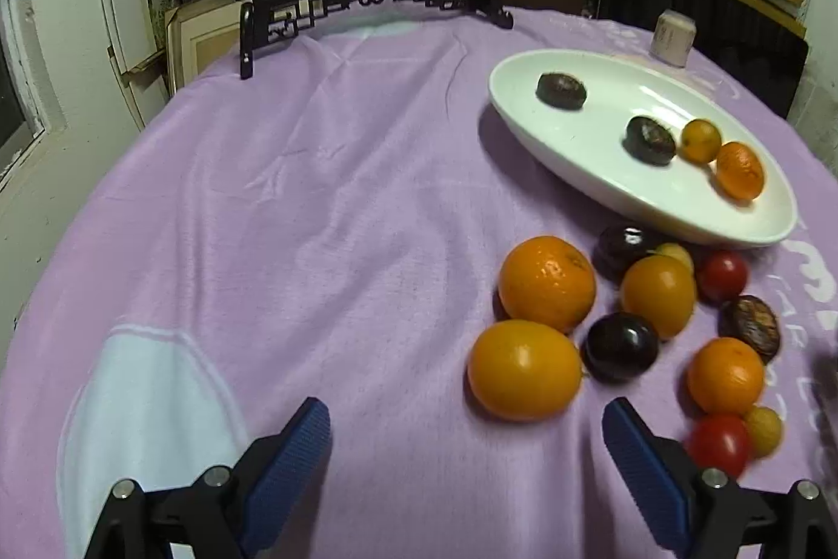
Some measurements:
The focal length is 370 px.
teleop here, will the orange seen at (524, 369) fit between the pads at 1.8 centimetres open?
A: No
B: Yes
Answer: A: No
